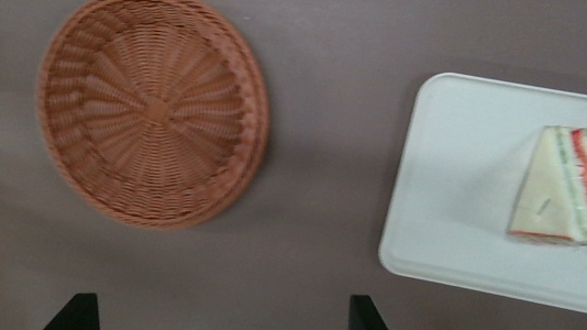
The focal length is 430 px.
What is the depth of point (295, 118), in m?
0.544
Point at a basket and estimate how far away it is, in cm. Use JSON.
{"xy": [155, 106], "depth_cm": 54.9}
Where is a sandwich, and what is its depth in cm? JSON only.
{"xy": [561, 189], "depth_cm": 51.7}
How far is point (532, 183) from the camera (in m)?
0.520
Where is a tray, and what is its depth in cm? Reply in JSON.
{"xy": [454, 180], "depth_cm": 53.3}
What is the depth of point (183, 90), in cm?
53.9
